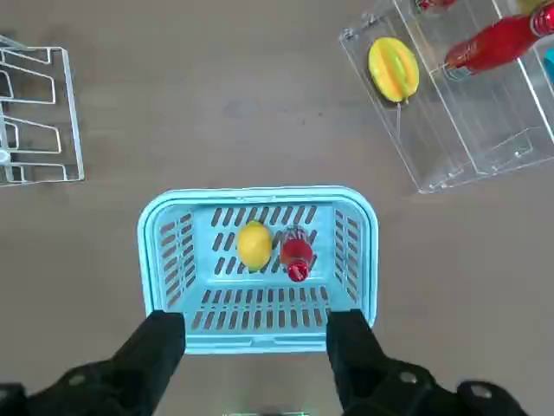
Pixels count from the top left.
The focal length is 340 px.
Tell me how wide the slotted light-blue basket is. (in m) 0.323m
How far off is the slotted light-blue basket from whoever took this picture, in m? 0.482m
At what distance from the camera does the red drink bottle appear, in m? 0.487m
